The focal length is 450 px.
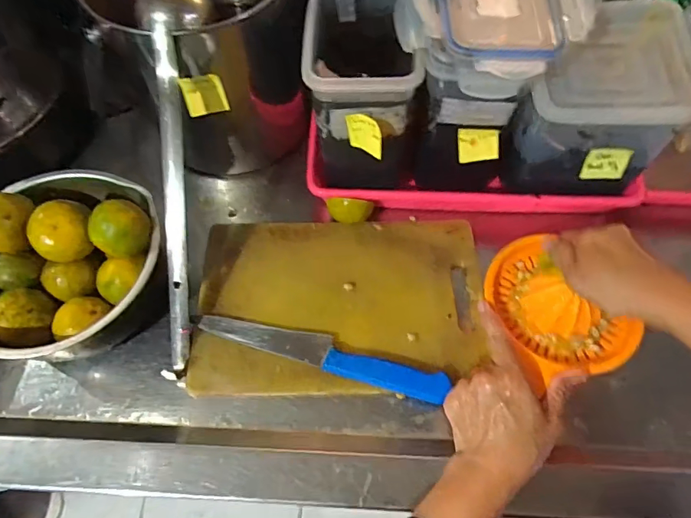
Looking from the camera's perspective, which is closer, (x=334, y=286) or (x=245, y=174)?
(x=334, y=286)

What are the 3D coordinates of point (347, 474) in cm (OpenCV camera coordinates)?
(0.2, 18.2, 38.3)

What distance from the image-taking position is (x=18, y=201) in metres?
0.434

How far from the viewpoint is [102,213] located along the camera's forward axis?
16.21 inches

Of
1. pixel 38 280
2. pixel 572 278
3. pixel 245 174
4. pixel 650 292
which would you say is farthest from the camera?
pixel 245 174

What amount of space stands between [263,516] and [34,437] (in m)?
0.875

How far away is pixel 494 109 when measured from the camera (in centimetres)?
41.6

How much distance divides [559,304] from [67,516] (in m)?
1.316

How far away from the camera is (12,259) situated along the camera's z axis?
0.446m

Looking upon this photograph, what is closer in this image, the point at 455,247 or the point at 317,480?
the point at 317,480

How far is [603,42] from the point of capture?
17.14 inches

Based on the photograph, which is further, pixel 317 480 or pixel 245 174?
pixel 245 174

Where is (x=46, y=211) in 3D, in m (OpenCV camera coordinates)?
(-0.279, -0.045, 0.421)

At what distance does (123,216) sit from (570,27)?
418 mm

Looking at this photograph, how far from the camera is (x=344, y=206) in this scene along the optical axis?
49.0 cm

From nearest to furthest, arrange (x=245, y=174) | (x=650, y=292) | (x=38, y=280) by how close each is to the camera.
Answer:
(x=650, y=292) < (x=38, y=280) < (x=245, y=174)

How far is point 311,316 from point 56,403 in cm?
25.6

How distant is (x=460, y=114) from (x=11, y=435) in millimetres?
504

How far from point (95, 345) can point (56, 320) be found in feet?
0.145

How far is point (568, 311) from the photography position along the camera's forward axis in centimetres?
39.1

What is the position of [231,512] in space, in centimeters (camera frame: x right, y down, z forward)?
(-28.4, 63.2, 113.1)

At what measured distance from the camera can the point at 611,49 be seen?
41.9 centimetres

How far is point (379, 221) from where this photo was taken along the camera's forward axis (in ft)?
1.692
